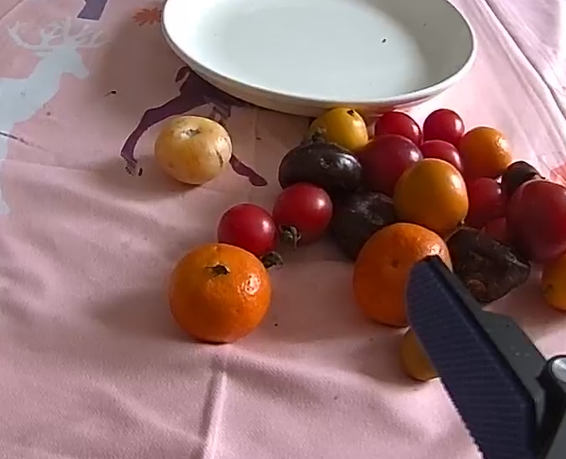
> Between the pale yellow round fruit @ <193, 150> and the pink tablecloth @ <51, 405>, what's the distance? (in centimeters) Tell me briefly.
Roughly 15.7 cm.
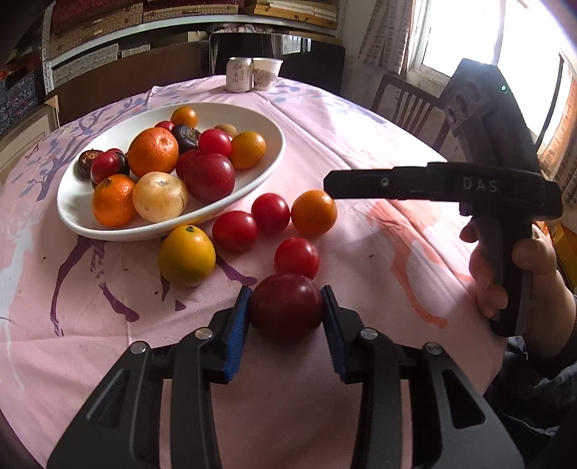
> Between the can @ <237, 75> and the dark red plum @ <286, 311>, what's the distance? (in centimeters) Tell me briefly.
Roughly 52.8 cm.
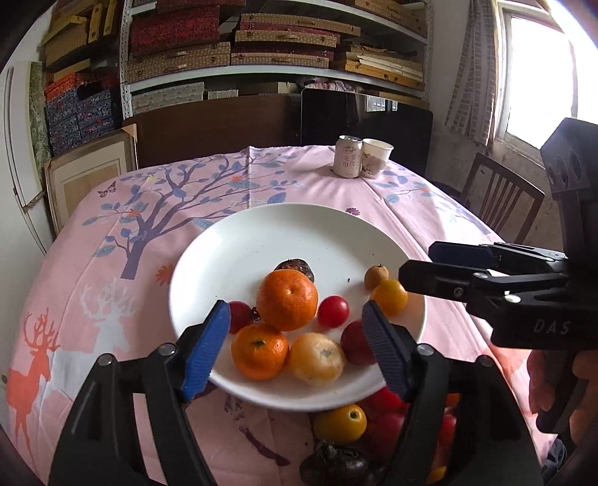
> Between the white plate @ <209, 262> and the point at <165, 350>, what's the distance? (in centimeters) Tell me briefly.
Roughly 18.5 cm.
